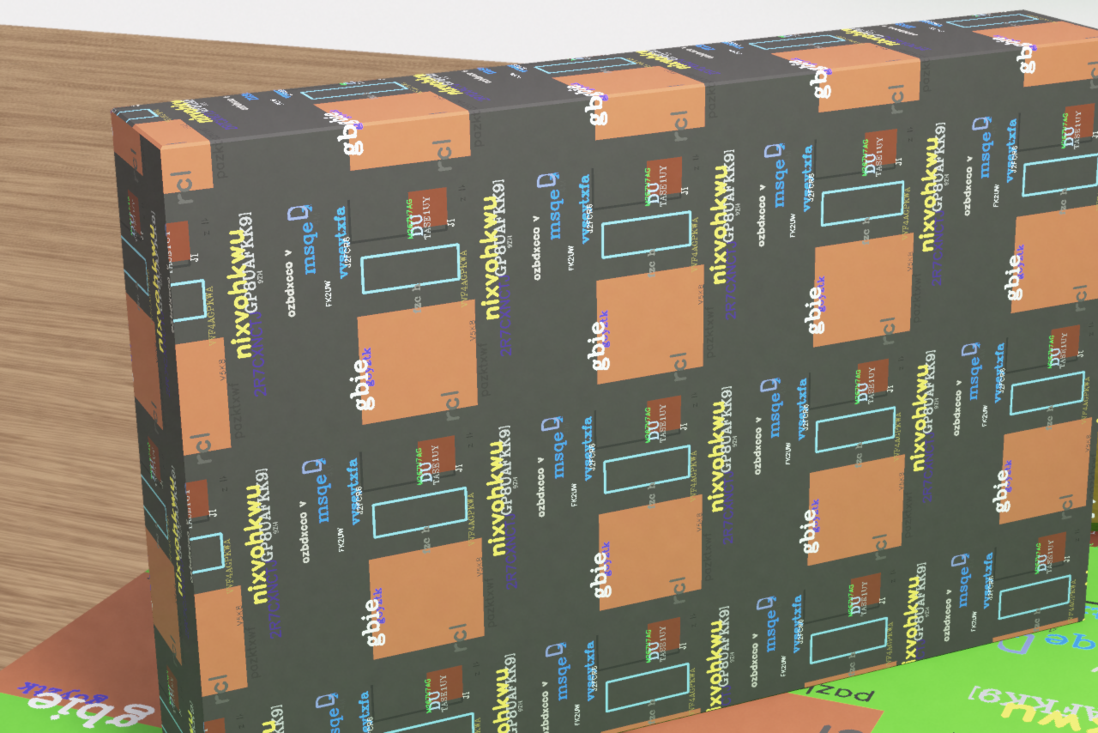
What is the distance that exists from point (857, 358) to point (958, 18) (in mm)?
121

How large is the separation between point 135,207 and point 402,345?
0.081m

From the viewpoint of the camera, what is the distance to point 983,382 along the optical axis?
696mm

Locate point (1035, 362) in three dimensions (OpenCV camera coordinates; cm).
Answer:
(15.5, -0.1, 70.2)

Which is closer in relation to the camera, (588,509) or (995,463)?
(588,509)

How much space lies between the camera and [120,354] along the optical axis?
3620 millimetres

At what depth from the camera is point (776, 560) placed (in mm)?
682

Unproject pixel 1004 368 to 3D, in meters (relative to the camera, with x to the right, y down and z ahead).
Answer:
(0.144, 0.001, 0.697)

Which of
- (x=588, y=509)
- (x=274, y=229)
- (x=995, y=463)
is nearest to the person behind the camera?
(x=274, y=229)

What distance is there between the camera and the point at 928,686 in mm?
703

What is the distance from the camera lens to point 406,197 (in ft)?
1.947

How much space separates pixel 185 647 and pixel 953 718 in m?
0.238

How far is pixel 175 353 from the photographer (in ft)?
1.902

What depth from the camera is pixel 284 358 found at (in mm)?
592

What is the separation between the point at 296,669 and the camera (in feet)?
2.042

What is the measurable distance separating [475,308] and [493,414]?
33mm

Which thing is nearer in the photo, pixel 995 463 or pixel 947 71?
pixel 947 71

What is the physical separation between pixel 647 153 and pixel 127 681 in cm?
25.0

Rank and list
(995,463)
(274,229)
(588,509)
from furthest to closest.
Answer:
(995,463) > (588,509) > (274,229)

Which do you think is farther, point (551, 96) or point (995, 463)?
point (995, 463)

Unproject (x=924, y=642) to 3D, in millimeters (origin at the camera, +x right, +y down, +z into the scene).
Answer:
(122, 90, 717)

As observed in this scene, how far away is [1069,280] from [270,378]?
0.864 feet

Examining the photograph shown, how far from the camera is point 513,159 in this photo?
0.603m
